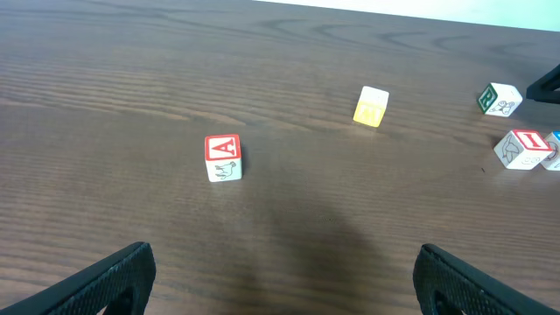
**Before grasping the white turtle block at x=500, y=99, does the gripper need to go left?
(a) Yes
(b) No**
b

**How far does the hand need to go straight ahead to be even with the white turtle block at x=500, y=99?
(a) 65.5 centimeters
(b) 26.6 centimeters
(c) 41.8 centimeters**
b

